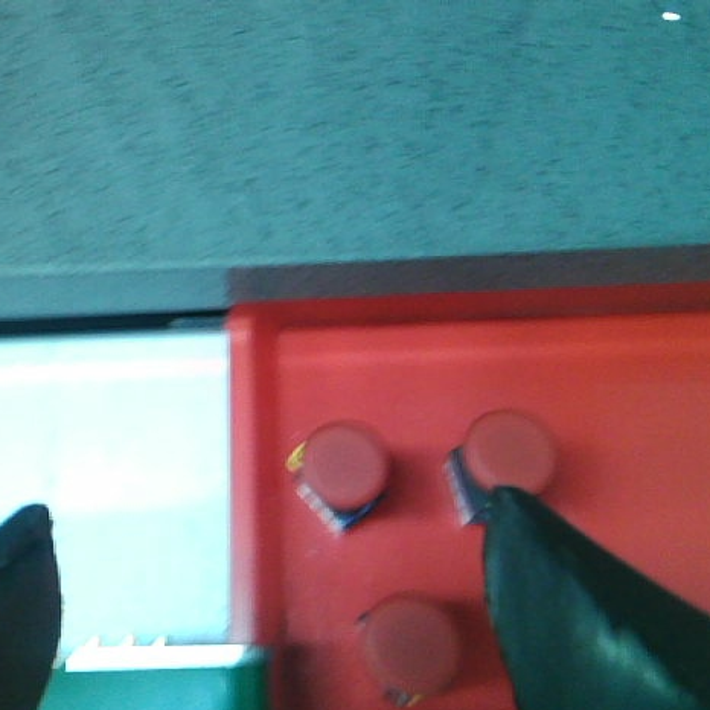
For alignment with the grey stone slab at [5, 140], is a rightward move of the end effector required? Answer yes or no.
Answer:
no
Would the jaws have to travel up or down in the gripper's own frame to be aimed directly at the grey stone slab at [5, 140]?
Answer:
The gripper should go up.
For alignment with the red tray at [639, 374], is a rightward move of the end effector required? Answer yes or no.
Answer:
yes
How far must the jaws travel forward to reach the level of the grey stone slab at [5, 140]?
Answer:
283 mm forward.
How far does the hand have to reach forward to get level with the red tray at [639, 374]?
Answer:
Looks like 265 mm.
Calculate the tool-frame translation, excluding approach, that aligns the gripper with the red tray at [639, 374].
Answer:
You'd move 189 mm right and 79 mm down.
